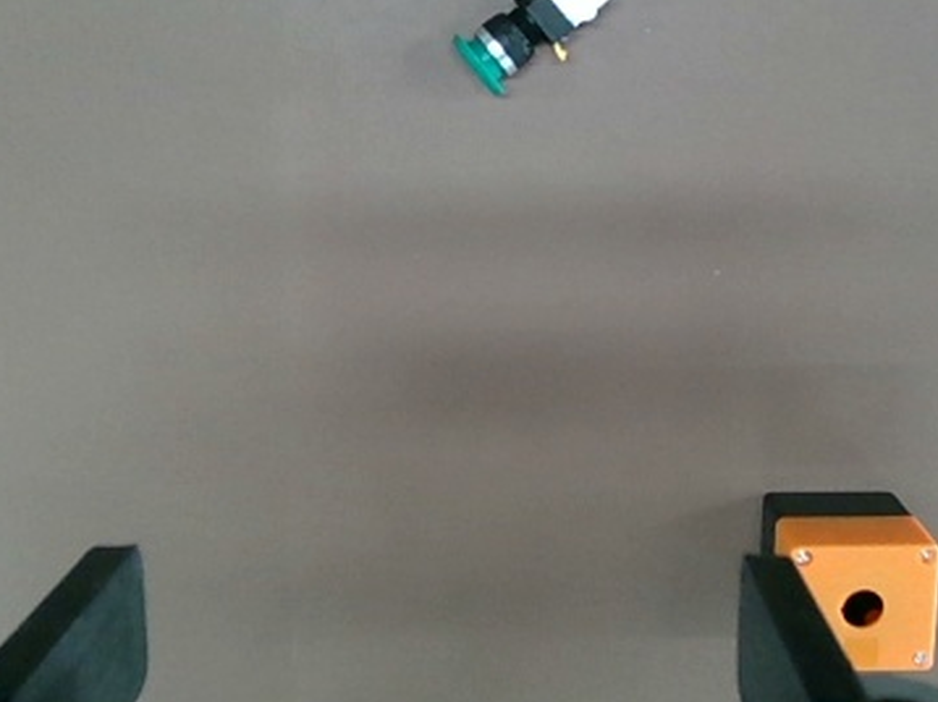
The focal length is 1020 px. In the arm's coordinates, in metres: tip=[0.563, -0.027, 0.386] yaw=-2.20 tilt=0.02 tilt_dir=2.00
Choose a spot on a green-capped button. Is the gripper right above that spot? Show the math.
Green-capped button: pixel (525, 32)
Spot straight below the gripper: (498, 220)
Gap right in the image ≈ 0.015 m
Gap up in the image ≈ 0.099 m
Image right, in the arm's axes = (cos(yaw), sin(yaw)) = (cos(-2.20), sin(-2.20)) = (-0.589, -0.808)
Image up, in the arm's axes = (-sin(yaw), cos(yaw)) = (0.808, -0.589)
Move = gap right · image right + gap up · image up = 0.015 · (-0.589, -0.808) + 0.099 · (0.808, -0.589) = (0.071, -0.070) m
Goal = tip + move = (0.563, -0.027) + (0.071, -0.070) = (0.634, -0.097) m
Distance to move = √(0.071² + (-0.070)²) = 0.100 m
Lined up (within 0.02 m)? 0.100 ≥ 0.02, so no
